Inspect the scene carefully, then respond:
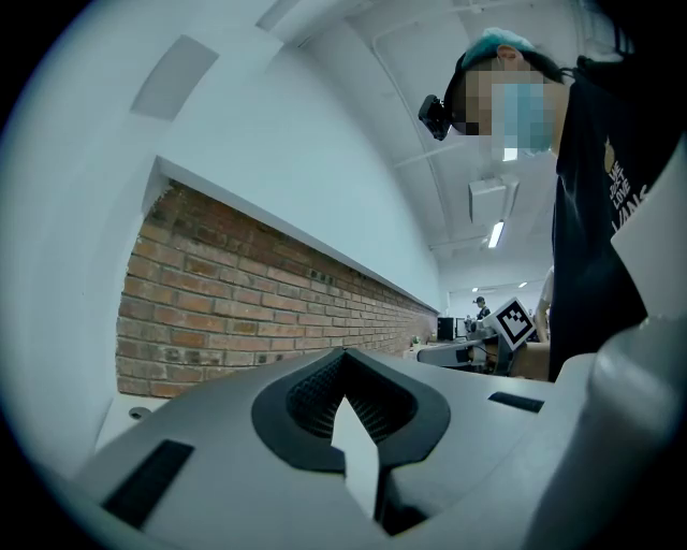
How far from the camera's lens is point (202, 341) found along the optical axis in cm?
40.6

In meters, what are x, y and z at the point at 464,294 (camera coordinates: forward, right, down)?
(4.290, 3.654, 0.655)

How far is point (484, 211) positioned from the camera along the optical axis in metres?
2.077

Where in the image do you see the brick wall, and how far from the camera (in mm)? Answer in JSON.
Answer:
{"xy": [236, 289], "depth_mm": 531}

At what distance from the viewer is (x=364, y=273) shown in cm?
113.9

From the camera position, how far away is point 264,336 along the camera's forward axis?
1.940 ft

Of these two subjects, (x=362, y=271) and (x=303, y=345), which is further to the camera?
(x=362, y=271)

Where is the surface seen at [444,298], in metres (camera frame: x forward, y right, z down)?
(4.437, 3.035, 0.747)

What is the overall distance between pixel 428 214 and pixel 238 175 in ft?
10.556

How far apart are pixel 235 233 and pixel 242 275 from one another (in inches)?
6.44

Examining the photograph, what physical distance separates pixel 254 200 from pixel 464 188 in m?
3.069

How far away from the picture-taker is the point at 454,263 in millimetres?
4321

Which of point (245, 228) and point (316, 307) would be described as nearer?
point (245, 228)

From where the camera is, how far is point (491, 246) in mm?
3106

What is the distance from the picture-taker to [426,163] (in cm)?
180.5

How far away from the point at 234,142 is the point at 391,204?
1.473 metres

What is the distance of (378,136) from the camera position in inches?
62.78

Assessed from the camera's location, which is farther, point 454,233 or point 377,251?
point 454,233
